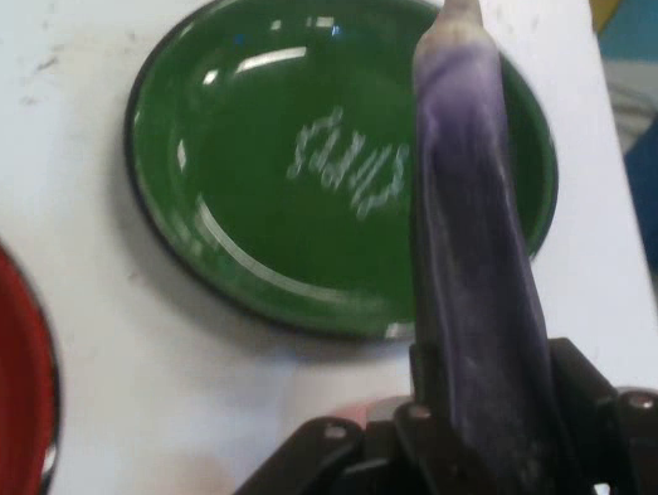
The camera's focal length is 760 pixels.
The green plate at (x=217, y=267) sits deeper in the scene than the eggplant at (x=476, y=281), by 18.9 cm.
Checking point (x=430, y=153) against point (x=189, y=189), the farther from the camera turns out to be point (x=189, y=189).
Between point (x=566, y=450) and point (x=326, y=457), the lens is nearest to point (x=326, y=457).
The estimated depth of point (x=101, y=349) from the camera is 35.8 cm.
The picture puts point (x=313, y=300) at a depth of 37.4 cm.
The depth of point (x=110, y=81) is 42.3 cm.
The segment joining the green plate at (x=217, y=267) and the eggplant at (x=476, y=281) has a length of 20.8 cm.
